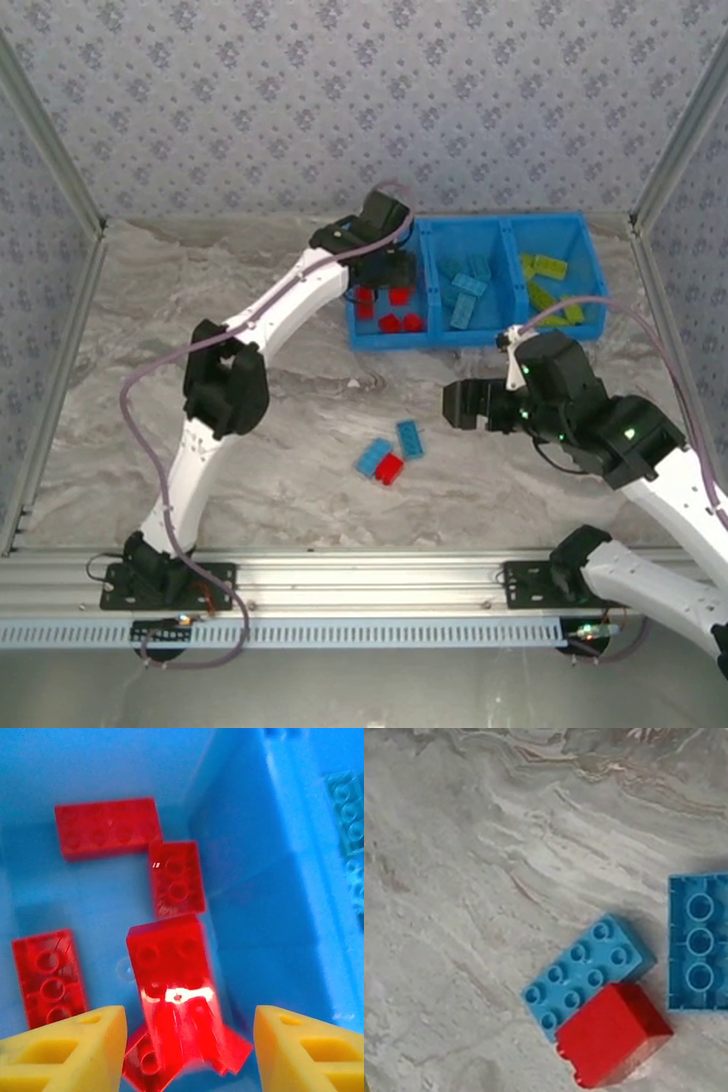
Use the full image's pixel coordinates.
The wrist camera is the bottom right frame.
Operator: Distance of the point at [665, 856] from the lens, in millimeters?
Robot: Approximately 345mm
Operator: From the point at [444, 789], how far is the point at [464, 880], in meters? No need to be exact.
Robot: Approximately 0.06m
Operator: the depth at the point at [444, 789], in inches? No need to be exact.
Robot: Approximately 17in
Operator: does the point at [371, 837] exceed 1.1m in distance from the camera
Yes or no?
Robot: No
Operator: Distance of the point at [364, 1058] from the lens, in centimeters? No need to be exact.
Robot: Approximately 43cm
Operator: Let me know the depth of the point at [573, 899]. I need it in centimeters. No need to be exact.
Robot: Approximately 37cm
